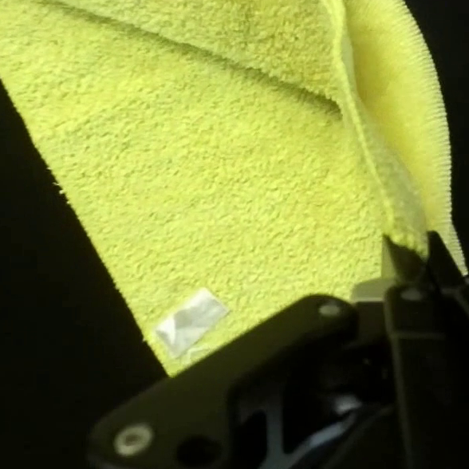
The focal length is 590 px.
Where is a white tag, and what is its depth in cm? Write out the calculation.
Location: (191, 321)
Opposite edges: (164, 346), (215, 297)
Apparent span = sqrt((215 - 164)^2 + (346 - 297)^2) = 71 px
Physical span: about 3.5 cm
Depth = focal length * physical span / apparent span = 590 * 3.5 / 71 = 29.1 cm
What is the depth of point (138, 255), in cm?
28.2
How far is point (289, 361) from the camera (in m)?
0.104
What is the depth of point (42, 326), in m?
0.292
